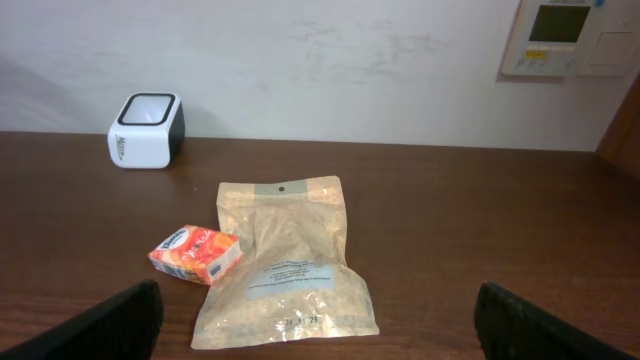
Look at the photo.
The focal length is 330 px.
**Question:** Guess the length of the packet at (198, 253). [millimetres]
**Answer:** about 76 millimetres

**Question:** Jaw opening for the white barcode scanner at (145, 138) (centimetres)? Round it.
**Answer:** about 12 centimetres

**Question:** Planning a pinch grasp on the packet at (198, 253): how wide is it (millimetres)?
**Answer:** about 51 millimetres

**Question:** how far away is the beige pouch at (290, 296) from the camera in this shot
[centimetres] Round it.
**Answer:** about 26 centimetres

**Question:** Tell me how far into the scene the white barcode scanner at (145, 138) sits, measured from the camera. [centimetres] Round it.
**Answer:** about 49 centimetres

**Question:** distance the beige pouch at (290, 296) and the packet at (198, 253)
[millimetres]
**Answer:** about 100 millimetres

